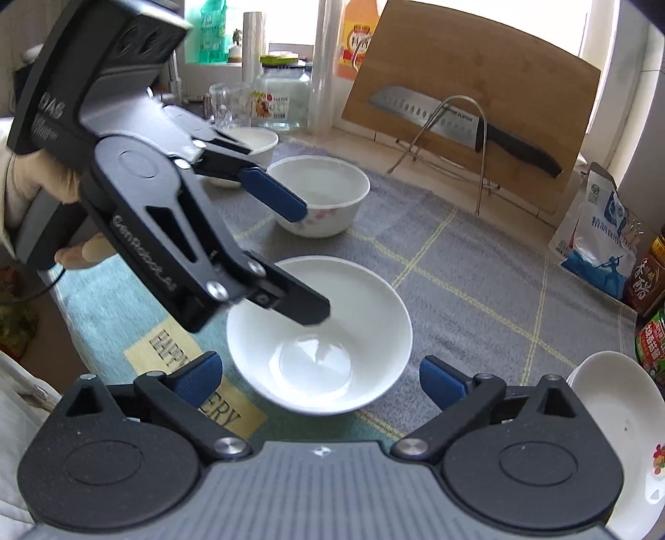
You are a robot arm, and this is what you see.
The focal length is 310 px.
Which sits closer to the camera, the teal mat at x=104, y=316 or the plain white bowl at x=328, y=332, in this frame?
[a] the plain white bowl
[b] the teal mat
[a]
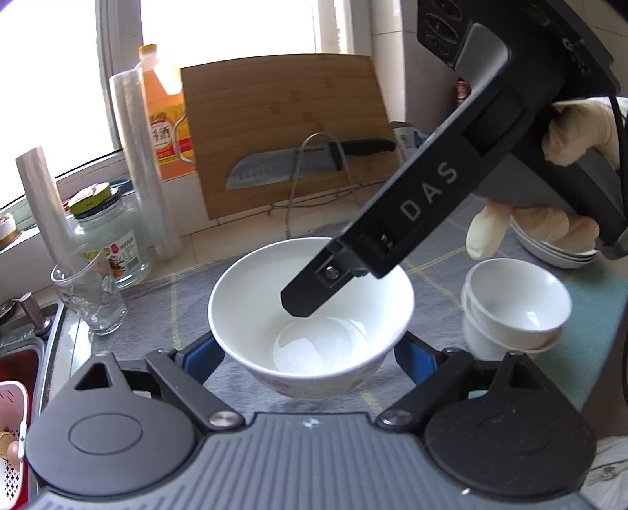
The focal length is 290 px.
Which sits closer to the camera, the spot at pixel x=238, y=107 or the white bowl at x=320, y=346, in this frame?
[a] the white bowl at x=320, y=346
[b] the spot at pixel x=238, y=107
[a]
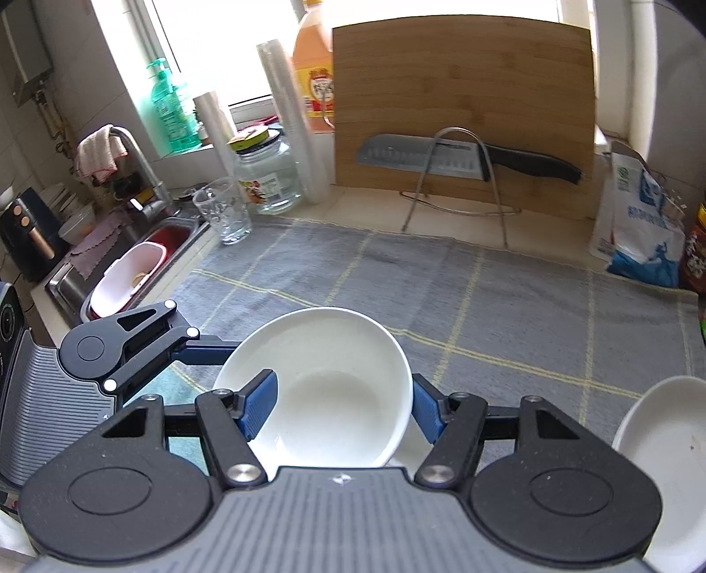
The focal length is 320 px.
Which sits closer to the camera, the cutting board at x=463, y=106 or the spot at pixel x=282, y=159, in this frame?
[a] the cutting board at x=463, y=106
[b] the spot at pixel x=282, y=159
[a]
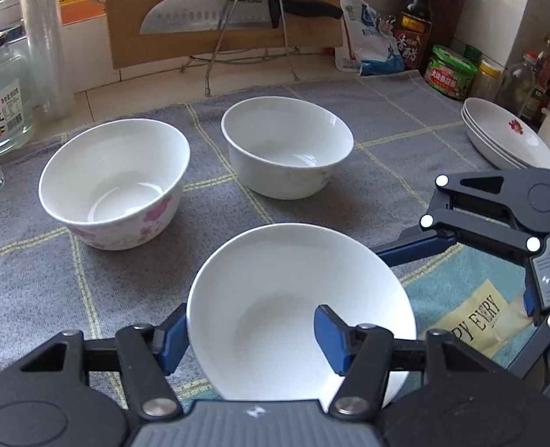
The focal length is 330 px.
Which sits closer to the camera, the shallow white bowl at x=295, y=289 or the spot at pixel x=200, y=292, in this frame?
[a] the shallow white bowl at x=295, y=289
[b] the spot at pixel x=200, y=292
[b]
